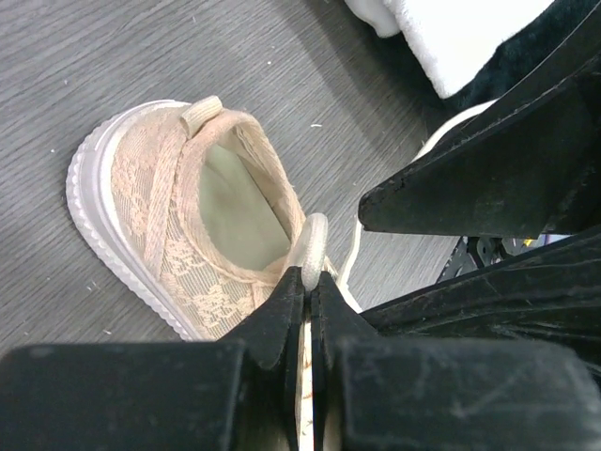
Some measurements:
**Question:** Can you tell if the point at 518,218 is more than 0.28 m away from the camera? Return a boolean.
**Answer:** False

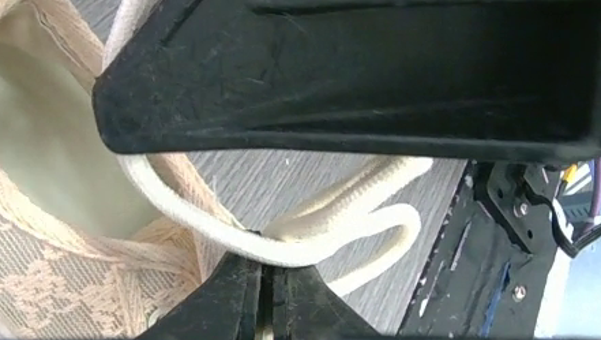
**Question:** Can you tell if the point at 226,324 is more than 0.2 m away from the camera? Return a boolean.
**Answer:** False

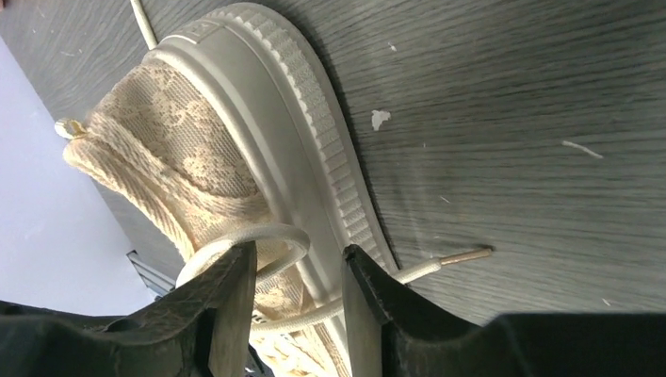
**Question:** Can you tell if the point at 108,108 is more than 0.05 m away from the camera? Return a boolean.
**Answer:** True

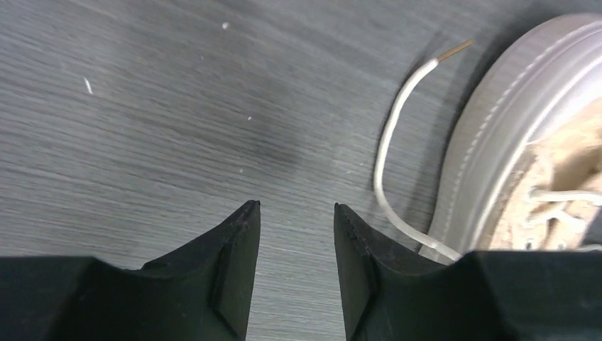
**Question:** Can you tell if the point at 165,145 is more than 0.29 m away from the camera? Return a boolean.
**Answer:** False

